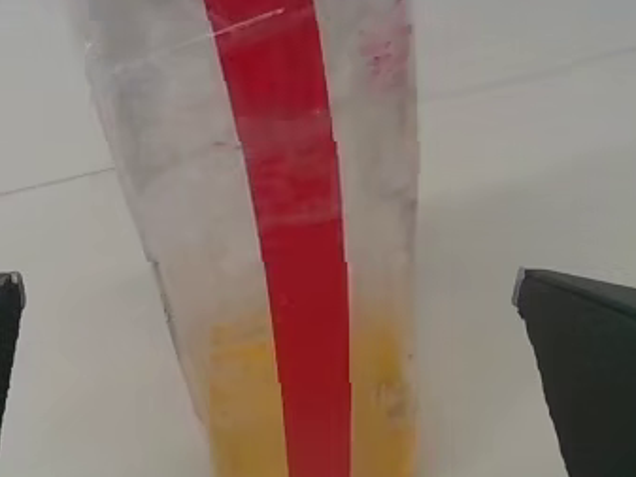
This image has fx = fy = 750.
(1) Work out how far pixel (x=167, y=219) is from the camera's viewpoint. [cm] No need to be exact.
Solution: About 12 cm from the camera.
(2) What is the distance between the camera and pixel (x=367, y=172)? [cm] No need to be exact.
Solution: 12 cm.
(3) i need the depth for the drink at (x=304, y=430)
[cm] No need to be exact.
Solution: Its depth is about 14 cm.
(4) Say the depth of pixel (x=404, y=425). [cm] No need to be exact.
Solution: I'd estimate 15 cm.
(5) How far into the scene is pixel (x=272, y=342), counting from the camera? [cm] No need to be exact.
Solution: Somewhere near 13 cm.
